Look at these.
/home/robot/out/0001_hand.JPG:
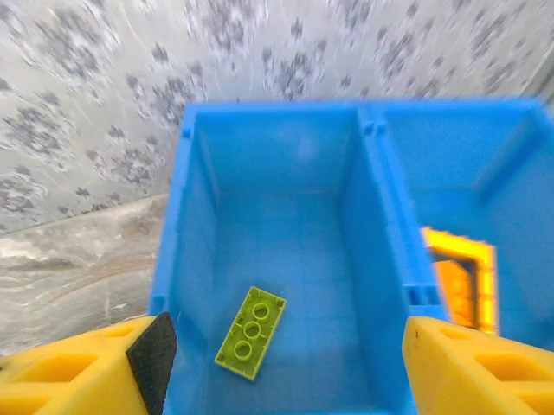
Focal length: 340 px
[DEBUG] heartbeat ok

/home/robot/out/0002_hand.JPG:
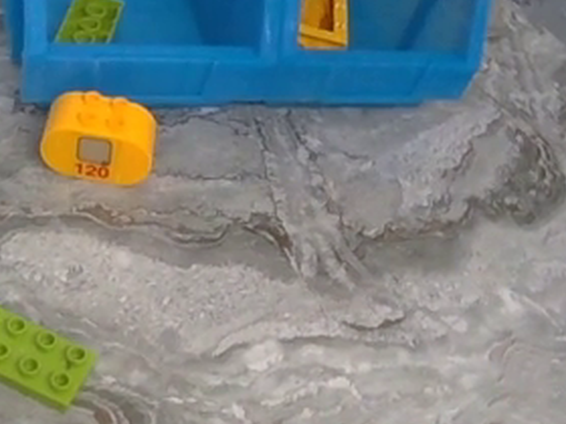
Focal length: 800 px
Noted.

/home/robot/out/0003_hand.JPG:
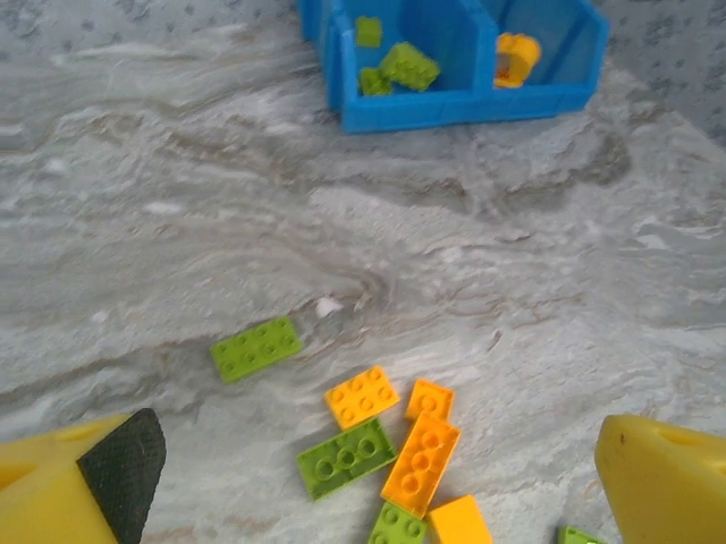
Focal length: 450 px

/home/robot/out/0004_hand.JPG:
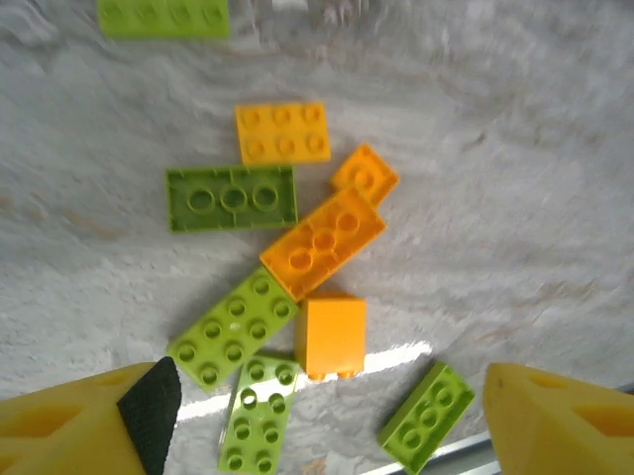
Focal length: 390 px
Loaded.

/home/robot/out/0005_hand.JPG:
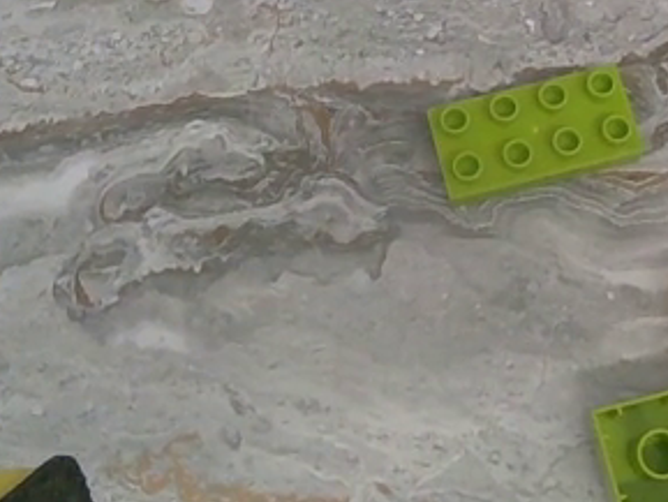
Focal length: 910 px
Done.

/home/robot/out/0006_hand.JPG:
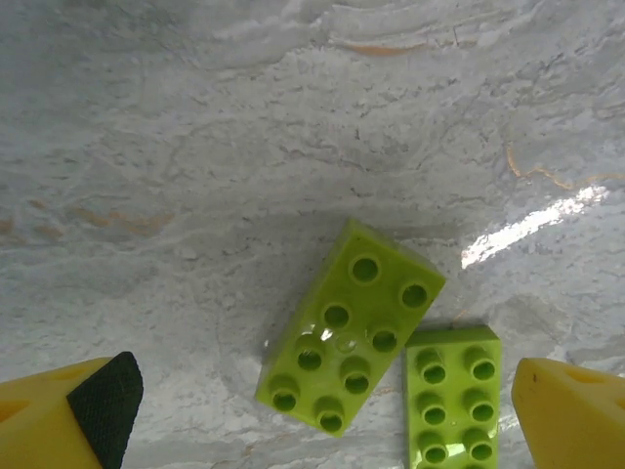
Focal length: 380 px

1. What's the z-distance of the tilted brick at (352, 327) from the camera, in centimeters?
11.5
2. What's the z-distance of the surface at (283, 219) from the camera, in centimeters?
12.6
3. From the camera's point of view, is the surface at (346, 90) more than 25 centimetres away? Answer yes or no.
No.
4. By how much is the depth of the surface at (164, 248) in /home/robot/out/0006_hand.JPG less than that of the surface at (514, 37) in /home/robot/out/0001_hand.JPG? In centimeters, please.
26.1
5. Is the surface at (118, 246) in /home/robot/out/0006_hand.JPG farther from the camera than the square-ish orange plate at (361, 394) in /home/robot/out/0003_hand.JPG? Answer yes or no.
No.
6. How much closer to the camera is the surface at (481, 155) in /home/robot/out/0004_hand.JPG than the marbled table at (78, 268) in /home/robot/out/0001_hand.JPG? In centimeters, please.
5.7
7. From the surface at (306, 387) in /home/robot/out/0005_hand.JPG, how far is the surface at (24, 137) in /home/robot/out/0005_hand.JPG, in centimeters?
12.7
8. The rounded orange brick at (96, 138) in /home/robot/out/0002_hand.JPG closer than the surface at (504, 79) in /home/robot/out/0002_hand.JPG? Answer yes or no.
Yes.
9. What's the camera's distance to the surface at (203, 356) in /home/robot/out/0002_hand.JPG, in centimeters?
40.4
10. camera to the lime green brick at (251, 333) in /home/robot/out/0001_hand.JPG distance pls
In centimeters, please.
26.7
